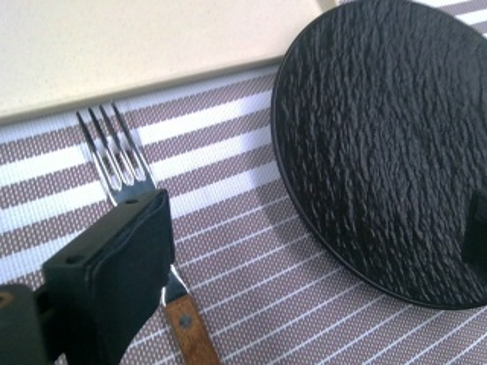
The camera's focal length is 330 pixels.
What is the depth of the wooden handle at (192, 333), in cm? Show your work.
Actual span ≈ 1.4 cm
Edge pixels: (177, 340), (205, 328)
Span in the image = √((205 − 177)² + (340 − 328)²) = 30 px
Distance from the camera = focal length × actual span ÷ span in the image = 330 × 1.4 ÷ 30 = 15.4 cm
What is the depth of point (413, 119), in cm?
22.8
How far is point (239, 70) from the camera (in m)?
0.212
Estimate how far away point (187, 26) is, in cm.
21.0
